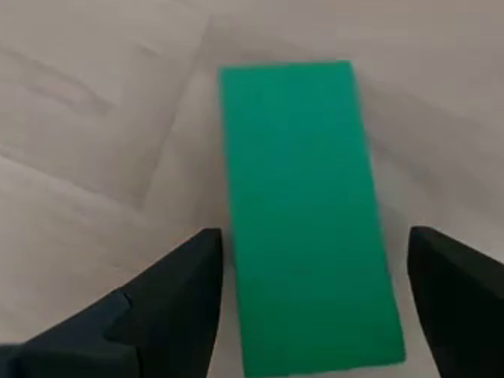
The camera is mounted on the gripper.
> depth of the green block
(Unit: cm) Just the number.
9.2
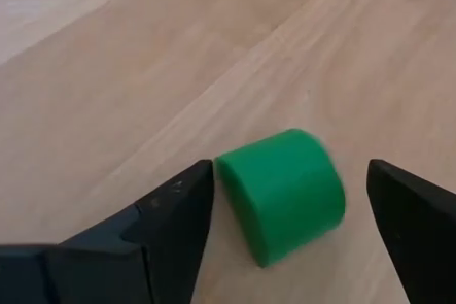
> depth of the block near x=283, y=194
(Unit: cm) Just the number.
9.6
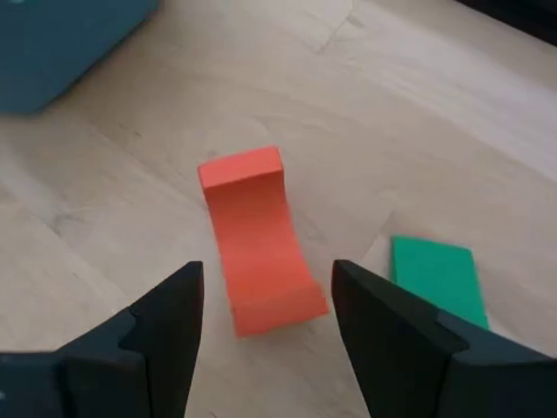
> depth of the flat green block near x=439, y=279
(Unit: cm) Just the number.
13.3
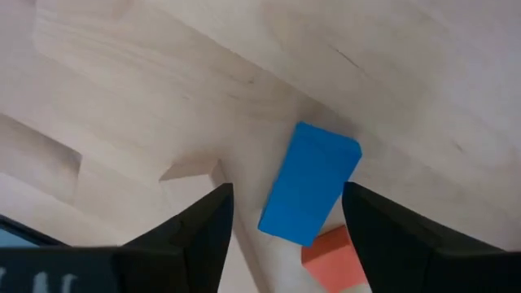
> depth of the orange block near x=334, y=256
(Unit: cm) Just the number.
14.0
